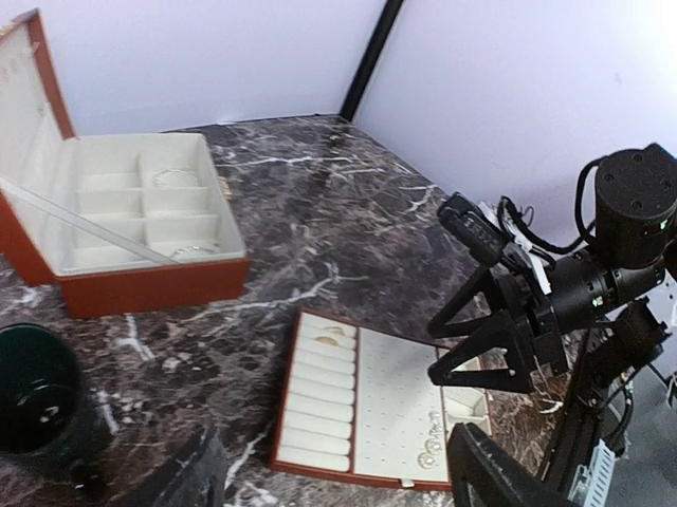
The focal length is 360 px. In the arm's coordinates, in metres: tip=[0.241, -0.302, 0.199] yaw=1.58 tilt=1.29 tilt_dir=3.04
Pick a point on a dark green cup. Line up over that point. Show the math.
Dark green cup: at (37, 396)
Going straight down, the gripper lands: below the image
Error right in the image ≈ -0.176 m
Error up in the image ≈ 0.048 m
Image right, in the arm's axes = (cos(yaw), sin(yaw)) = (cos(1.58), sin(1.58)) = (-0.009, 1.000)
Image up, in the arm's axes = (-sin(yaw), cos(yaw)) = (-1.000, -0.009)
Move = error right · image right + error up · image up = -0.176 · (-0.009, 1.000) + 0.048 · (-1.000, -0.009) = (-0.046, -0.176) m
Goal = tip + move = (0.241, -0.302) + (-0.046, -0.176) = (0.195, -0.478) m
Length of the move = √((-0.046)² + (-0.176)²) = 0.182 m
Already lined up (within 0.02 m)? 0.182 ≥ 0.02, so no
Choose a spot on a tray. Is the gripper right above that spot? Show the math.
Tray: at (360, 407)
Going straight down, the gripper lands: below the image
Error right in the image ≈ 0.084 m
Error up in the image ≈ 0.098 m
Image right, in the arm's axes = (cos(yaw), sin(yaw)) = (cos(1.58), sin(1.58)) = (-0.009, 1.000)
Image up, in the arm's axes = (-sin(yaw), cos(yaw)) = (-1.000, -0.009)
Move = error right · image right + error up · image up = 0.084 · (-0.009, 1.000) + 0.098 · (-1.000, -0.009) = (-0.099, 0.083) m
Goal = tip + move = (0.241, -0.302) + (-0.099, 0.083) = (0.142, -0.219) m
Length of the move = √((-0.099)² + 0.083²) = 0.129 m
Lined up (within 0.02 m)? 0.129 ≥ 0.02, so no
